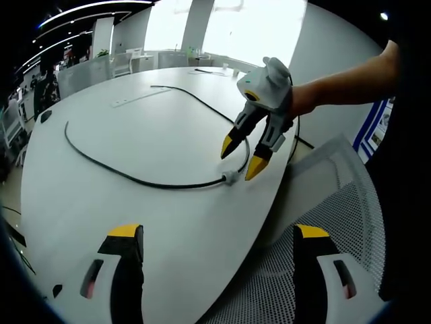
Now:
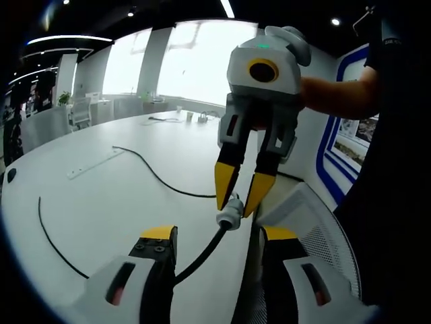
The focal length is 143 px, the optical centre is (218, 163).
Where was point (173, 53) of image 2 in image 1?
[219, 15]
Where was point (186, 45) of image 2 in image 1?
[234, 8]
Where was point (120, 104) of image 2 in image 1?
[164, 57]
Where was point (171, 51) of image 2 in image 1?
[217, 13]
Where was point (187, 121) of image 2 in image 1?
[233, 76]
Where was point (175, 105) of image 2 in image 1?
[221, 62]
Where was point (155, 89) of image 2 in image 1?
[201, 46]
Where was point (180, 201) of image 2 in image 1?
[222, 130]
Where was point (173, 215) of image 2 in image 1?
[214, 139]
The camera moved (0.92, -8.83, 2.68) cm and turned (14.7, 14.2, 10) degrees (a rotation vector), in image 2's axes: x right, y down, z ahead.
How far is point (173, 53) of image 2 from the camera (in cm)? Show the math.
In image 1: (219, 15)
Lens distortion: too large to triangulate
Depth ≈ 227.4 cm
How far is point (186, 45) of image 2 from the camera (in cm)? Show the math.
In image 1: (234, 8)
Lens distortion: too large to triangulate
Depth ≈ 213.4 cm
